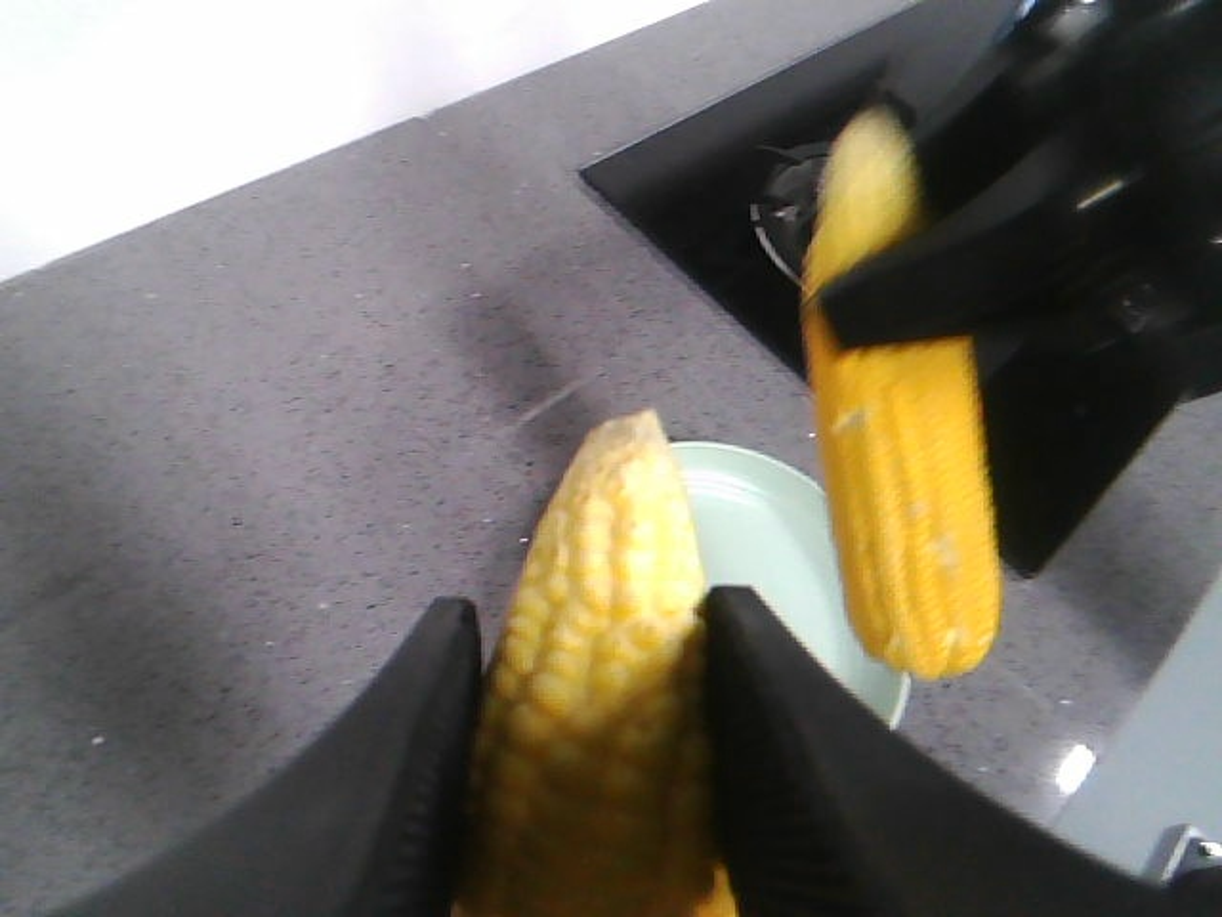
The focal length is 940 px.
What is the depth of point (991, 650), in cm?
54.5
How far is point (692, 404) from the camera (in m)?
0.600
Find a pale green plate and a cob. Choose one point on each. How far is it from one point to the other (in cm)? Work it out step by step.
Pale green plate: at (760, 514), depth ≈ 55.4 cm
Cob: at (898, 405), depth ≈ 21.3 cm
Difference across the image ≈ 6.7 cm
Depth difference = 55.4 - 21.3 = 34.1 cm
Distance = √(difference across the image² + depth difference²) = √(6.7² + 34.1²) = 34.8 cm
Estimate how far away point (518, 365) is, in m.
0.587
